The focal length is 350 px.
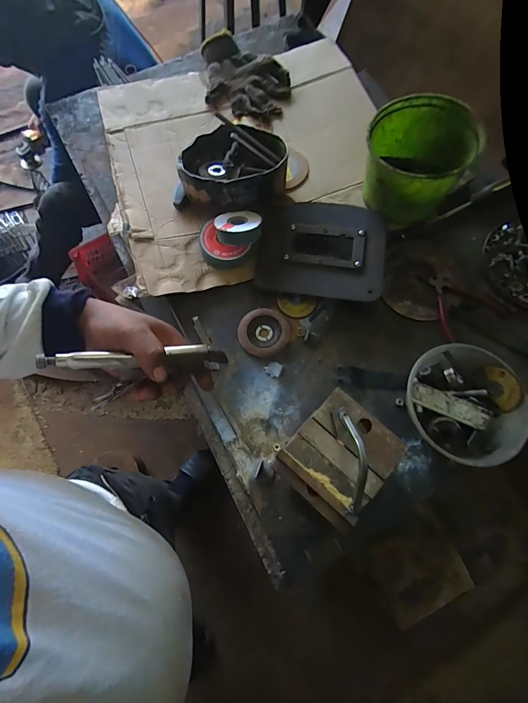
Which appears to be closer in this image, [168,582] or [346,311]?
[168,582]

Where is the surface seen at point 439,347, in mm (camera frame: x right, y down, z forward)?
(261, -6, 520)

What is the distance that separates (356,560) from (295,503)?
3.025 ft

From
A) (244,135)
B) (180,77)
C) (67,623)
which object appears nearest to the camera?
(67,623)

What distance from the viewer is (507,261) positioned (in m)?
0.635

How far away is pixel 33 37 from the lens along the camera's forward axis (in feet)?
2.830

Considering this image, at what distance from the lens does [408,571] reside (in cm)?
115.6

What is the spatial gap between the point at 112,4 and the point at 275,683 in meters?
2.011

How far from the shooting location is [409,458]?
1.741ft

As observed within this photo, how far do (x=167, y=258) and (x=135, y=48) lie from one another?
2.481 ft

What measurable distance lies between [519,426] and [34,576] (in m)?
0.576

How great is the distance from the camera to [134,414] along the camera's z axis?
128.8cm

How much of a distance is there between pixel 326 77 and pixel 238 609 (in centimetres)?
161.9

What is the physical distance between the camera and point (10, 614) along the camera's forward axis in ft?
0.562

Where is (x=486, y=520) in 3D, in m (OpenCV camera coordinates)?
(0.779, 0.590, 1.220)

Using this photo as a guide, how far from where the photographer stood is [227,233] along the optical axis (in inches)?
21.93

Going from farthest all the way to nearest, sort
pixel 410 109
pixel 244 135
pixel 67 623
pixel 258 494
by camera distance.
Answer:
pixel 244 135 > pixel 410 109 > pixel 258 494 > pixel 67 623

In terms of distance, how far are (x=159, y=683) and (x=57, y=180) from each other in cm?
127.9

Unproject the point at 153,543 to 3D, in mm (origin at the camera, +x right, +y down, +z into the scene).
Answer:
(-104, 181, 328)

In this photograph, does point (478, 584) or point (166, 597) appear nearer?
point (166, 597)

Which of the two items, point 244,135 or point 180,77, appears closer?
point 244,135

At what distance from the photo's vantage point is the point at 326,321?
597mm

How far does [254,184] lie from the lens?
1.915 ft
